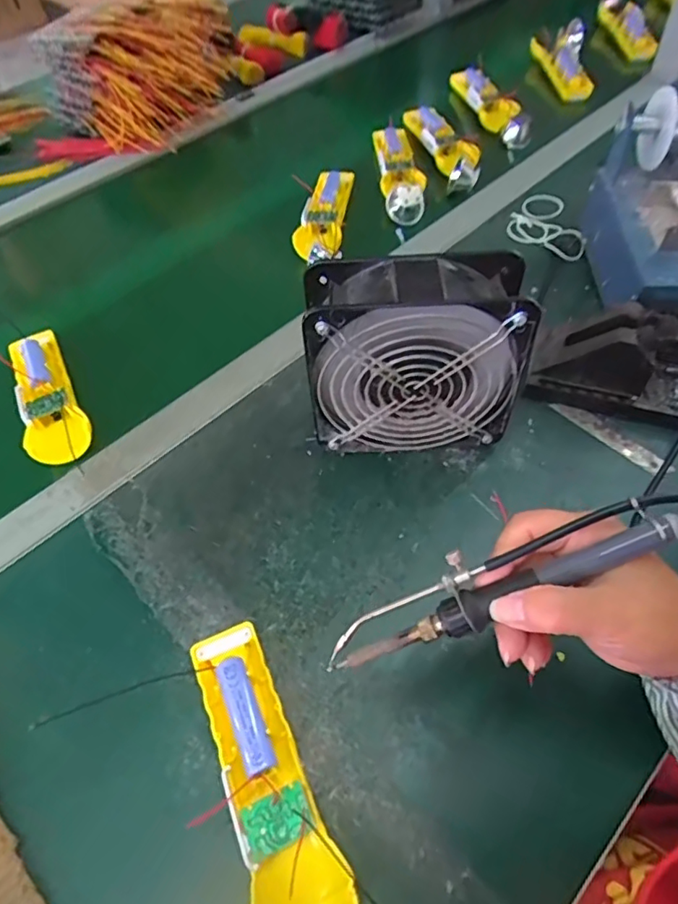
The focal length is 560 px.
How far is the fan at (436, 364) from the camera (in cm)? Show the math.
Edges: (301, 322), (540, 322)
Physical size ≈ 17.6 cm
Size in the image = 540 − 301 = 239 px
Depth = focal length × physical size ÷ size in the image = 560 × 17.6 ÷ 239 = 41.2 cm
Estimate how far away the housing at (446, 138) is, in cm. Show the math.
Edges: (425, 106), (474, 169)
Physical size ≈ 10.7 cm
Size in the image = √((474 − 425)² + (169 − 106)²) = 80 px
Depth = focal length × physical size ÷ size in the image = 560 × 10.7 ÷ 80 = 74.9 cm
